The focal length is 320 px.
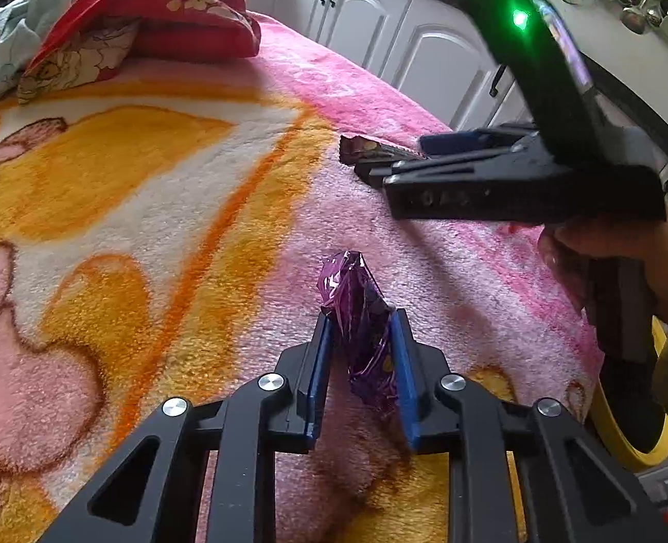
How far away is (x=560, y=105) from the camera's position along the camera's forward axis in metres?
0.082

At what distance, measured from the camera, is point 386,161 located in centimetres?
18.0

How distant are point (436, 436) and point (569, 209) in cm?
9.4

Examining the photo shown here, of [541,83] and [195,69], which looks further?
[195,69]

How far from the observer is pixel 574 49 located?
6.9 centimetres

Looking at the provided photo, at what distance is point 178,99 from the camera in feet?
0.662

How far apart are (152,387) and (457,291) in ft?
0.499

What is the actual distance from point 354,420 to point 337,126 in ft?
0.680

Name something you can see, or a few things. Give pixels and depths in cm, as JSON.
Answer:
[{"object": "bar", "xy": [364, 147], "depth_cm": 19.4}, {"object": "crumpled purple foil wrapper", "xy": [348, 282], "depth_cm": 11.9}]

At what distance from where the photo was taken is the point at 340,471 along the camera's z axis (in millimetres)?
98

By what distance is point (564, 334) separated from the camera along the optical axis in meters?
0.165

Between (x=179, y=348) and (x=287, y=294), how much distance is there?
5.2 cm

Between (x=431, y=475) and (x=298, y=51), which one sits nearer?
(x=431, y=475)

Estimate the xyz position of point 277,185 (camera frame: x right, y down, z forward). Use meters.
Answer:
(-0.032, -0.049, 0.174)

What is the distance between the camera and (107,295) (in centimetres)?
10.9

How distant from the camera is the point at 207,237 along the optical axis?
14.1 centimetres

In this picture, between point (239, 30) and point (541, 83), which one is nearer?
point (541, 83)

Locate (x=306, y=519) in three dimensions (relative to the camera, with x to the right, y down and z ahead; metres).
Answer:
(-0.011, 0.085, 0.084)
